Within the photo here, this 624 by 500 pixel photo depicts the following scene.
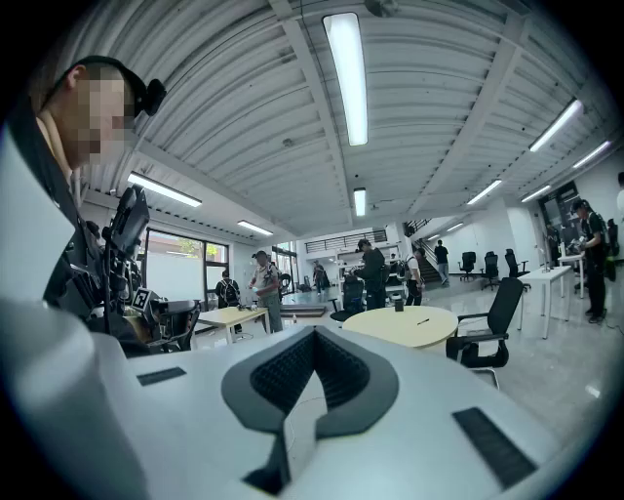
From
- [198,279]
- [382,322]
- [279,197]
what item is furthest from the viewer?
[198,279]

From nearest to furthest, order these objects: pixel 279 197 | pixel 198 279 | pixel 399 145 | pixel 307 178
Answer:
pixel 399 145 < pixel 307 178 < pixel 279 197 < pixel 198 279

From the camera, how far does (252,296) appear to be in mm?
4774

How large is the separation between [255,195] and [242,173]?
0.70m

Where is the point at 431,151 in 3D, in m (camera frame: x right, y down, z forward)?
(1.866, -1.649, 1.712)

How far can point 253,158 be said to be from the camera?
1.78 m

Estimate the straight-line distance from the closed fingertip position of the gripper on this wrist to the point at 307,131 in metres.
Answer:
2.05

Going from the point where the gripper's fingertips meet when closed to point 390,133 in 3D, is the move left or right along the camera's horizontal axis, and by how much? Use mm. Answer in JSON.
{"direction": "right", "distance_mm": 995}

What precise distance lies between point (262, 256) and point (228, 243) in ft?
9.47

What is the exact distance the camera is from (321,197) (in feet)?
10.16

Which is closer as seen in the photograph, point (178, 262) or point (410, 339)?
point (410, 339)

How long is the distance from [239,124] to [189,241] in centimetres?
371.0

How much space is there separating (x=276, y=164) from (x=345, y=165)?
3.579 feet

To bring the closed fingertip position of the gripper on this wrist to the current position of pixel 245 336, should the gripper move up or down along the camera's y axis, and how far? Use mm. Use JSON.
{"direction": "down", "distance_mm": 1902}

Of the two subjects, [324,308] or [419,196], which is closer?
[419,196]

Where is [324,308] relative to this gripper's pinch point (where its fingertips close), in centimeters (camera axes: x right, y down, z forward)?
(29.8, 169.3, 453.2)

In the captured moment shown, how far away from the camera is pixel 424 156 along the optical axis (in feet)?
6.07

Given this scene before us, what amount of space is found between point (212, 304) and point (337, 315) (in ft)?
12.28

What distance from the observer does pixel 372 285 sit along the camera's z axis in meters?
2.18

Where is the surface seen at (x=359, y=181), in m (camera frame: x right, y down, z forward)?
(0.843, -1.404, 2.587)

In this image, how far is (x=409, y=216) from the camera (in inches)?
165.37

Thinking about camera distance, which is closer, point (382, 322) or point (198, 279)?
point (382, 322)

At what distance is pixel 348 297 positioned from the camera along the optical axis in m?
2.94

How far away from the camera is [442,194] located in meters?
3.03

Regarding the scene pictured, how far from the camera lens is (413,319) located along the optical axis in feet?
3.57

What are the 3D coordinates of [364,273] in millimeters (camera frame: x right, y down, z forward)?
(762, 302, 2220)

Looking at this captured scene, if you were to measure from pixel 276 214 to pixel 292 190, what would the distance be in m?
1.11
